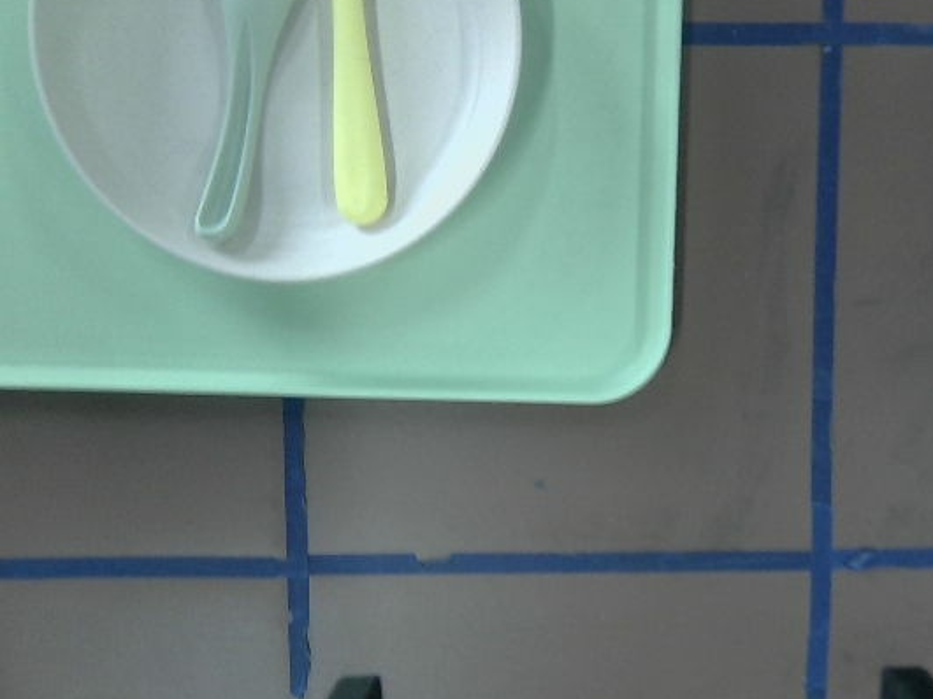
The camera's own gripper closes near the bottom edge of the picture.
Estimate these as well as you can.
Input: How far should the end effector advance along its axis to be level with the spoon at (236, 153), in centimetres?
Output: about 21.3 centimetres
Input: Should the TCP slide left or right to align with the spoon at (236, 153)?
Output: left
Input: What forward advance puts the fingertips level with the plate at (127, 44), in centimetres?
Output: about 20.6 centimetres
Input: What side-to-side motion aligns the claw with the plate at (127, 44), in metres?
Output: left 0.202 metres
